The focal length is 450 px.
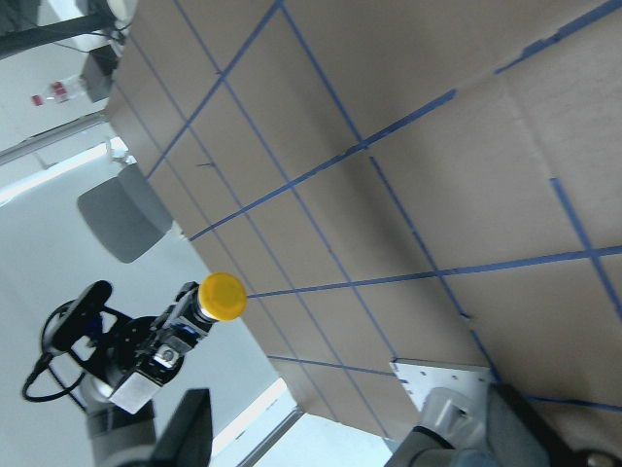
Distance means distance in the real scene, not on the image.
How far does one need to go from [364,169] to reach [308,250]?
30.7 cm

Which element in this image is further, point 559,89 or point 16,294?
point 16,294

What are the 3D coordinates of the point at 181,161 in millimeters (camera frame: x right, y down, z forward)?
(-341, -190, 1175)

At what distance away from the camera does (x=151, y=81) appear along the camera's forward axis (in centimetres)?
104.4

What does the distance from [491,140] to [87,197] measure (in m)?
2.110

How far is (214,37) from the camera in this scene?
792mm

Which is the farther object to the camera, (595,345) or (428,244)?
(428,244)

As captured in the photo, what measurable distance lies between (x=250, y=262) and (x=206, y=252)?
0.808 feet

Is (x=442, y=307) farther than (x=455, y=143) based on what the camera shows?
Yes

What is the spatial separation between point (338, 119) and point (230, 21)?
9.73 inches

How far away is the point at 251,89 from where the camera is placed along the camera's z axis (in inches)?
31.71

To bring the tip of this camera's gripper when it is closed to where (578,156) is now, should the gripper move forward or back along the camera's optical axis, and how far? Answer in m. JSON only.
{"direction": "forward", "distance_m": 0.318}

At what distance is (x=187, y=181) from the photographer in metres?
1.218

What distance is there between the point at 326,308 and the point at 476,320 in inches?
16.36

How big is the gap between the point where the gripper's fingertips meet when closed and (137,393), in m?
0.404

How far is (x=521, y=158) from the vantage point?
526 millimetres

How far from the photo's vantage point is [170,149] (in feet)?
3.864

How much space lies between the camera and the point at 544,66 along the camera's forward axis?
45.4 cm

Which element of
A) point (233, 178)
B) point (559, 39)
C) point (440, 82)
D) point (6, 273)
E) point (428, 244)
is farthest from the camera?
point (6, 273)

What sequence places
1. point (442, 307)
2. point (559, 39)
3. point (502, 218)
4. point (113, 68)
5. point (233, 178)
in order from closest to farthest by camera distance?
point (559, 39), point (502, 218), point (442, 307), point (233, 178), point (113, 68)

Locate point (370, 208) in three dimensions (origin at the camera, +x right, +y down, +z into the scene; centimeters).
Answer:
(9.8, -4.5, 76.1)

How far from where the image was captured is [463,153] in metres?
0.576

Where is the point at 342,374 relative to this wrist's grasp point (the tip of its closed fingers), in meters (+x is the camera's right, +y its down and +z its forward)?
(0.068, 0.312, 1.042)

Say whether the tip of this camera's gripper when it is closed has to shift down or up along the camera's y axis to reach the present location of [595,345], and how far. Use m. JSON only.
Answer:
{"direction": "down", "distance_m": 0.089}

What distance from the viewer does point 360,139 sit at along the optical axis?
0.692m

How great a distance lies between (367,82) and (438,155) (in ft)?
0.460

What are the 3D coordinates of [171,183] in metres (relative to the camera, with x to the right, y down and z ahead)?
(-0.404, -0.148, 1.295)
